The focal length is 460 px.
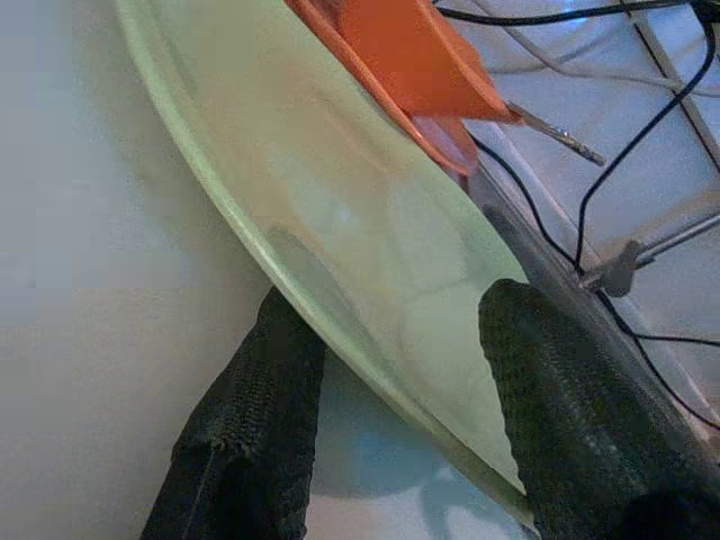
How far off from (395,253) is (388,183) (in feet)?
0.16

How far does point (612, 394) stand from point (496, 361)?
2.5cm

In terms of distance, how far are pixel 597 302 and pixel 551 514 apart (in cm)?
63.0

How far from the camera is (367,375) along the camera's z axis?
69 millimetres

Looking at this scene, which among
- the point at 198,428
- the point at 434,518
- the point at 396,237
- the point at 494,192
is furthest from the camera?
the point at 494,192

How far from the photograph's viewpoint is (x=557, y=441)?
63 millimetres

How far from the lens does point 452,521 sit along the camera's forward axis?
0.377 feet

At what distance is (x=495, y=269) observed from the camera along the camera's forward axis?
0.24 meters

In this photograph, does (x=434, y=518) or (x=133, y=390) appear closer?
(x=133, y=390)

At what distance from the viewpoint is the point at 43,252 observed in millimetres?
77

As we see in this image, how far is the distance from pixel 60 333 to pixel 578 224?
59.5 centimetres

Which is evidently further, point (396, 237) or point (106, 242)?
point (396, 237)

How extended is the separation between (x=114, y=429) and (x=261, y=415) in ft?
0.09

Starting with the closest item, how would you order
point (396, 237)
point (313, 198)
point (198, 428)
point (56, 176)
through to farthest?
1. point (198, 428)
2. point (56, 176)
3. point (313, 198)
4. point (396, 237)

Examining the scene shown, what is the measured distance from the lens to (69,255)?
8.0cm

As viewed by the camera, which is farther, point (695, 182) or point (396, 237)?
point (695, 182)

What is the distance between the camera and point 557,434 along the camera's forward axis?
0.208ft

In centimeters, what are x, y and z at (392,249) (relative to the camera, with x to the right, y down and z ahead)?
(1.0, -1.0, 16.9)

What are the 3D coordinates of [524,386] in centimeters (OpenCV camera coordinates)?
(2.5, 1.8, 7.2)

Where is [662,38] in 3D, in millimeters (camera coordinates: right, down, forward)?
(292, -233, 441)

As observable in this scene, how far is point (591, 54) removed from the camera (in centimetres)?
46.0

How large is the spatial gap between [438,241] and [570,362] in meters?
0.15

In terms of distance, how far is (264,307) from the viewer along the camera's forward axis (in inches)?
3.20
